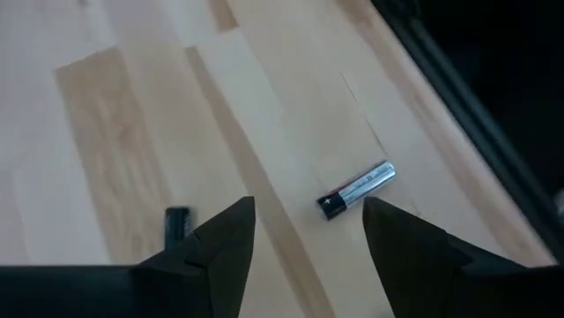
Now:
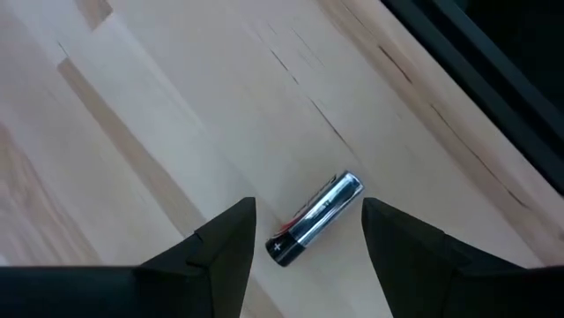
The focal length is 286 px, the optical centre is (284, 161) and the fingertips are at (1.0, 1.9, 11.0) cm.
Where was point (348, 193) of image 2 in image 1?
[385, 174]
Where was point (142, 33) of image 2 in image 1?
[256, 44]
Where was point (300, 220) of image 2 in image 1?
[348, 186]
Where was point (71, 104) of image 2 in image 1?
[187, 76]
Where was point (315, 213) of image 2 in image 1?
[360, 183]
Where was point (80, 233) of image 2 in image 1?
[160, 169]
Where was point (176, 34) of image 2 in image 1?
[280, 51]
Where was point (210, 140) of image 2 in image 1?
[288, 122]
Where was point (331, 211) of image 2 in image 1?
[372, 184]
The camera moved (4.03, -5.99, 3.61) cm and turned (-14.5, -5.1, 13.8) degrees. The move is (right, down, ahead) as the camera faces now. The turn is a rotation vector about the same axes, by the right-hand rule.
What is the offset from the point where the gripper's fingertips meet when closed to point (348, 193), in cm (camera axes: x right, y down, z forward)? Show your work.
Match in image 1: (385, 174)
Lens distortion: small
Corrected for the turn = (385, 174) rotated by (14.5, 5.1, -13.8) degrees = (410, 71)
Shift in y = 71 - 193 = -122 px
Pixels from centre = 71 - 161 = -90 px
Depth = (focal length * move down - pixels from centre * move ahead) / shift = (286 * (-5.99) - (-90) * 3.61) / (-122) = (-1713.14 - (-324.9)) / (-122) = -1388.24 / (-122) = 11.4 cm
Right of the camera = (x - centre x) * depth / focal length = (348 - 284) * 11.4 / 286 = 2.6 cm
Down from the camera = (y - centre y) * depth / focal length = (193 - 161) * 11.4 / 286 = 1.3 cm
Offset = (right, down, depth) - fingertips = (2.6, 1.3, 11.4) - (1.0, 1.9, 11.0) = (1.6, -0.6, 0.4) cm
Between the fingers? maybe
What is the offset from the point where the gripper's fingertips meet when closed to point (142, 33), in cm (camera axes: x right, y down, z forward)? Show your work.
Match in image 1: (256, 44)
Lens distortion: small
Corrected for the turn = (256, 44) rotated by (14.5, 5.1, -13.8) degrees = (239, -41)
Shift in x = 239 - 142 = 97 px
Pixels from centre = 239 - 284 = -45 px
Depth = (focal length * move right - pixels from centre * move ahead) / shift = (286 * 4.03 - (-45) * 3.61) / 97 = (1152.58 - (-162.45)) / 97 = 1315.03 / 97 = 13.6 cm
Right of the camera = (x - centre x) * depth / focal length = (142 - 284) * 13.6 / 286 = -6.8 cm
Down from the camera = (y - centre y) * depth / focal length = (33 - 161) * 13.6 / 286 = -6.1 cm
Offset = (right, down, depth) - fingertips = (-6.8, -6.1, 13.6) - (1.0, 1.9, 11.0) = (-7.8, -8.0, 2.6) cm
Between the fingers? no
